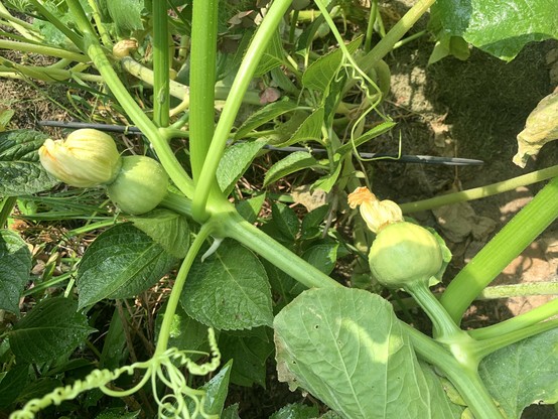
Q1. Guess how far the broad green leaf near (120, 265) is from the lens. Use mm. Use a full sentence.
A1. The broad green leaf near (120, 265) appears at a camera distance of 777 millimeters.

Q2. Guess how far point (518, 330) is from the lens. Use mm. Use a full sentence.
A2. Point (518, 330) appears at a camera distance of 749 millimeters.

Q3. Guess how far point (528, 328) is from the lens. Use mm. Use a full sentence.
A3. Point (528, 328) appears at a camera distance of 750 millimeters.

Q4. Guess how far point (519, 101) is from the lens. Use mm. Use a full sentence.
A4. Point (519, 101) appears at a camera distance of 1075 millimeters.

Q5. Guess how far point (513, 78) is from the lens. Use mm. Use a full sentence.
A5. Point (513, 78) appears at a camera distance of 1072 millimeters.

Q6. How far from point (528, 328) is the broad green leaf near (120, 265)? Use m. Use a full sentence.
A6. From the broad green leaf near (120, 265) to point (528, 328) it is 0.330 meters.

